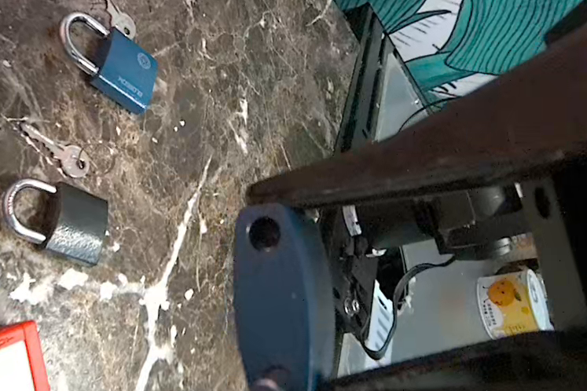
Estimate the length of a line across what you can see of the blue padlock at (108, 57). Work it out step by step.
Actual span ≈ 3.3 cm
Edge pixels: (91, 83), (124, 36)
Span in the image = √((124 - 91)² + (83 - 36)²) = 57 px
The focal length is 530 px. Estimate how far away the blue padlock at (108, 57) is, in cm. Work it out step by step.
Distance = focal length × actual span / span in the image = 530 × 3.3 / 57 = 30.7 cm
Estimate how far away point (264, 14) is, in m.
0.472
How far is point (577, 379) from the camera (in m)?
0.091
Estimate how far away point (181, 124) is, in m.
0.345
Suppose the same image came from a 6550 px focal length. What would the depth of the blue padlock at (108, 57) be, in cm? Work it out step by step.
Distance = focal length × actual span / span in the image = 6550 × 3.3 / 57 = 379.2 cm
